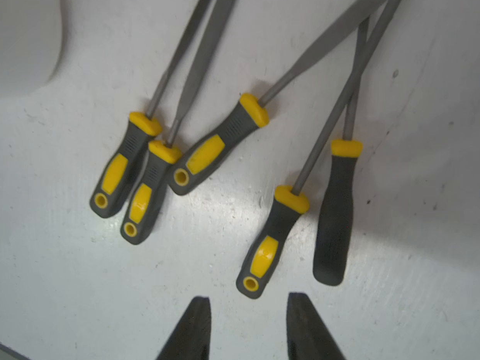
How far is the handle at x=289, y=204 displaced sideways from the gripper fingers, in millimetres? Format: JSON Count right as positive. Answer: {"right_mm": 24}
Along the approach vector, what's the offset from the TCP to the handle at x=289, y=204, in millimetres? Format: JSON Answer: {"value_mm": 33}
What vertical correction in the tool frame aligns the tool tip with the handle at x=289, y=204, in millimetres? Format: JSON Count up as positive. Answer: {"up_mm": 17}
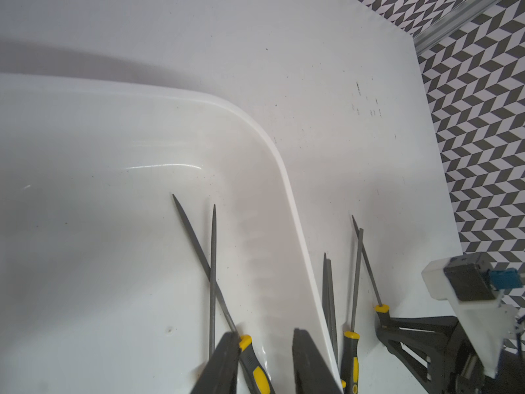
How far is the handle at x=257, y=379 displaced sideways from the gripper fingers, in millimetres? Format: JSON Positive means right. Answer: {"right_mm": 6}
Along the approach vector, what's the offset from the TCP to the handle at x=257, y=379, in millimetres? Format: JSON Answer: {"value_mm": 36}
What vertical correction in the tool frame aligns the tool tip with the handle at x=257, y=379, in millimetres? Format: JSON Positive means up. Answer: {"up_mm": -108}
